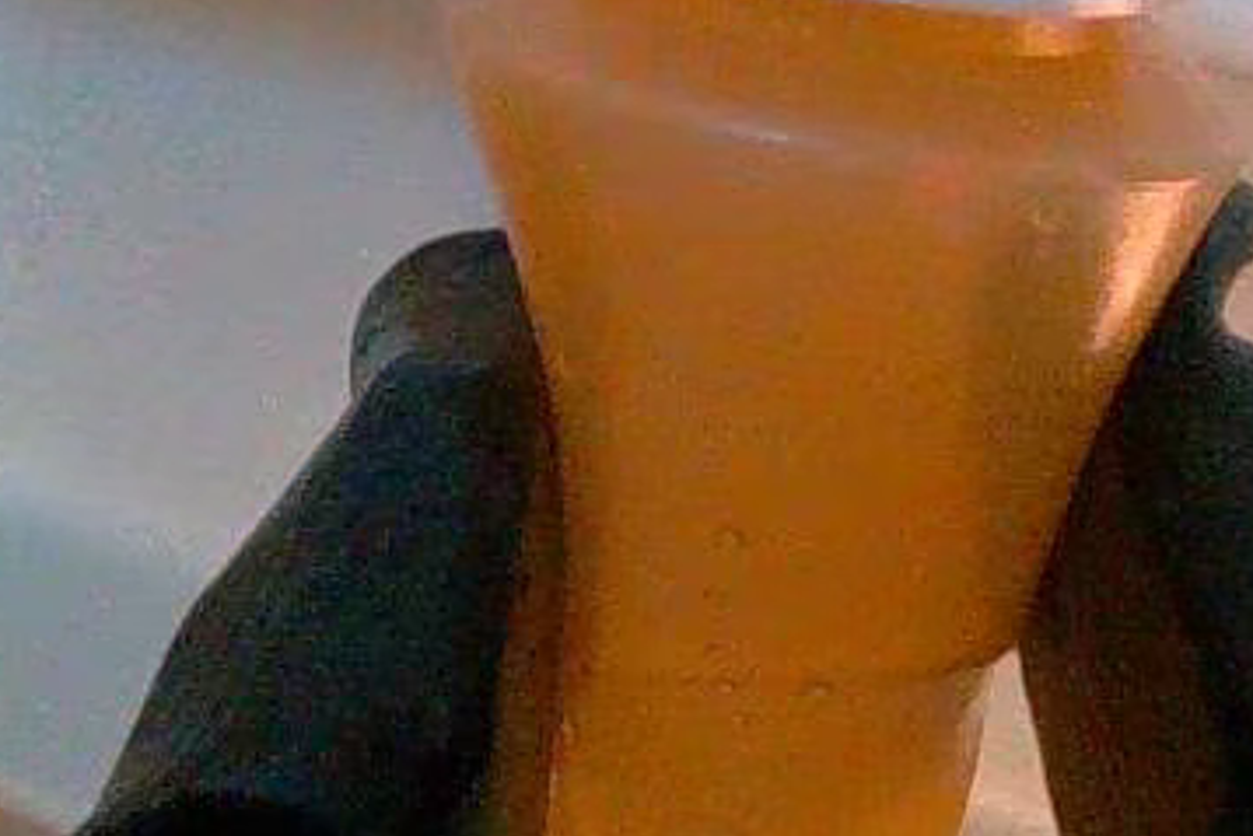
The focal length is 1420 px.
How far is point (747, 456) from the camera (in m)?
0.070
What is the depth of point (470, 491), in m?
0.066
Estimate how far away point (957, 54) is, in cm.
6.6
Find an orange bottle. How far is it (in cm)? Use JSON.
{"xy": [859, 162], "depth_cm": 6.1}
